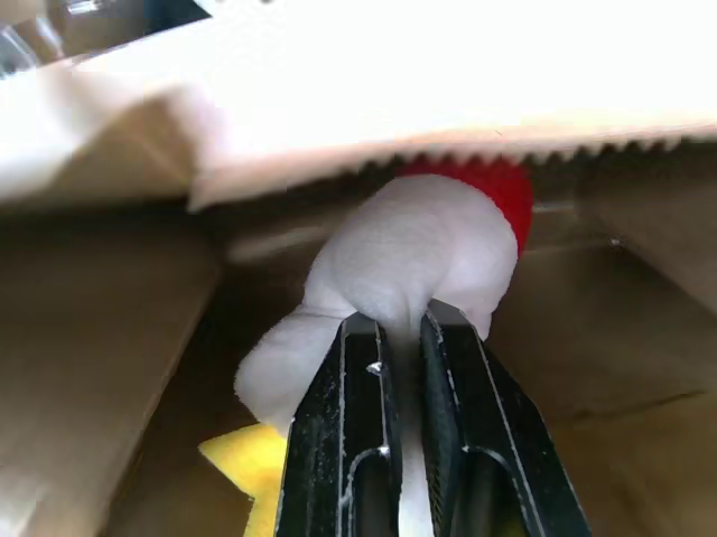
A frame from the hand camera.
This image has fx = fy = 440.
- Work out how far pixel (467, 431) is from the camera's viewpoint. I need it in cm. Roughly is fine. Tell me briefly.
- Pixel (467, 431) sits 6 cm from the camera.
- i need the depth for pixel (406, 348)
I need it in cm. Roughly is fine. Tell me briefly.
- From the lens, pixel (406, 348) is about 9 cm away.
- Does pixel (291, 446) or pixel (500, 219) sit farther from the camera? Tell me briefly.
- For pixel (291, 446) versus pixel (500, 219), the deeper object is pixel (500, 219).
